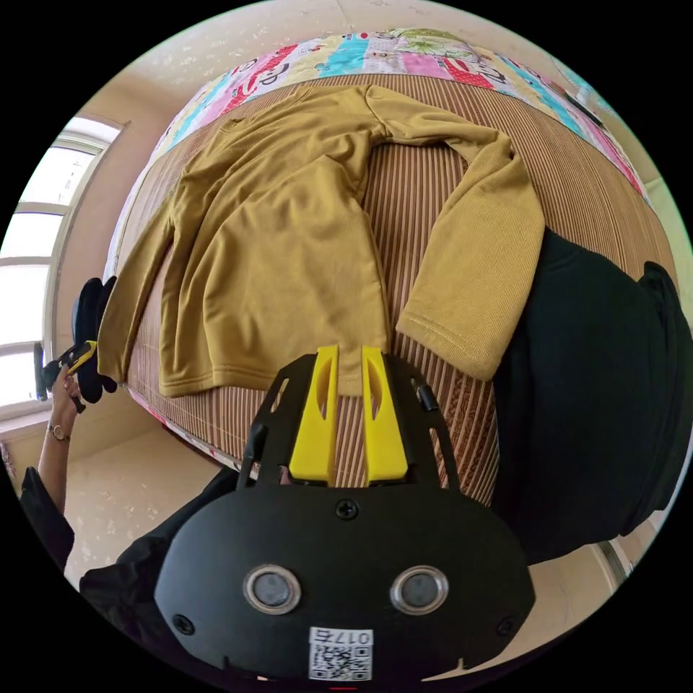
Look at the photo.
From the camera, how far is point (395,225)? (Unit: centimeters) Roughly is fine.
The depth is 19 centimeters.
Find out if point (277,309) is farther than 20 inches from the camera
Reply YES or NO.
NO
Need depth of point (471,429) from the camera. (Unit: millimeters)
It's roughly 185 millimeters from the lens.
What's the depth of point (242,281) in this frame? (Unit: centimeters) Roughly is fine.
Roughly 22 centimeters from the viewpoint.
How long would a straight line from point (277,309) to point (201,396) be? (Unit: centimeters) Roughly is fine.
18 centimeters or so.
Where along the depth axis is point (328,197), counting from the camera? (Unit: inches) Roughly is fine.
That's 7 inches.
